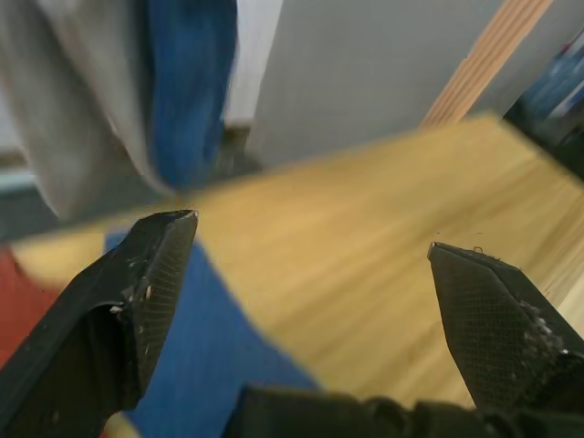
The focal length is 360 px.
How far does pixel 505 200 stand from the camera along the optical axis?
39.9cm

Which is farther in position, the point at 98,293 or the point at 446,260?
the point at 446,260

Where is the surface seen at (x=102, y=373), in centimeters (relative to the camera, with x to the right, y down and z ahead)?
(-3.2, 2.7, 6.3)

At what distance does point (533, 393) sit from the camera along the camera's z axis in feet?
0.210

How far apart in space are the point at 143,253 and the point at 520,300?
0.074m

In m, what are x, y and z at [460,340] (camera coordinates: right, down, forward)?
(0.043, 0.030, 0.086)

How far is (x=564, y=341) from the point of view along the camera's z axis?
2.36 inches

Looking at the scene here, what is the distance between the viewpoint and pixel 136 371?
0.218 feet

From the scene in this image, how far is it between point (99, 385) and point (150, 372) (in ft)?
0.036

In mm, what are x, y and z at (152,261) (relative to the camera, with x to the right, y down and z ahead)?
(-26, 8, 68)

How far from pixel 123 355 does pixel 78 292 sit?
0.014 metres

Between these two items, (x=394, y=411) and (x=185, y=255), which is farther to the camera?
(x=185, y=255)

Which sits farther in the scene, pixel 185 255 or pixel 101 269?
pixel 185 255

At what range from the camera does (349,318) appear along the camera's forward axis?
0.276m

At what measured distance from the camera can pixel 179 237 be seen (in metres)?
0.086

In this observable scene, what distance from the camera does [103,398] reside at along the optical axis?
6.4 cm

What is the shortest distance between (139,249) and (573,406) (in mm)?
85

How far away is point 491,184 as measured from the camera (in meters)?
0.415

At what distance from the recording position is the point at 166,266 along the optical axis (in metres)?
0.076

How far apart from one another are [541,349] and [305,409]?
0.143 feet
